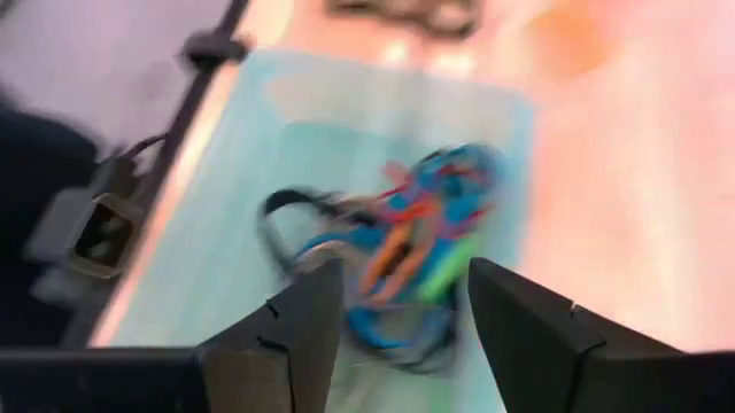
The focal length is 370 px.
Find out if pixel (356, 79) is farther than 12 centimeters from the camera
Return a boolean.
True
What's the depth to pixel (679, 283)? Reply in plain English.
I'd say 23.2 centimeters.
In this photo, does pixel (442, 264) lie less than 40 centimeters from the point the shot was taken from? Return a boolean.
True
